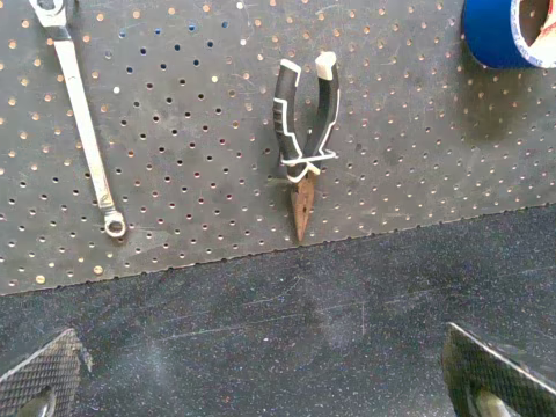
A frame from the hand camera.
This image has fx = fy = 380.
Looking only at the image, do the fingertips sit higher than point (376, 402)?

Yes.

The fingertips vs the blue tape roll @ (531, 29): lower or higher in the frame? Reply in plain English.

In the frame, the fingertips appear lower than the blue tape roll @ (531, 29).

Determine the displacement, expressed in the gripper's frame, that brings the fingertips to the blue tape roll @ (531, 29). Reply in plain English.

It's 22.5 cm right, 6.9 cm up and 30.6 cm forward.

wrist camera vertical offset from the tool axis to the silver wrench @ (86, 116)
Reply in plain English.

It's 0.9 cm up.

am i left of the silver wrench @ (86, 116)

no

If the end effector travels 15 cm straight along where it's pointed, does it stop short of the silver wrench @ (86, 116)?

yes

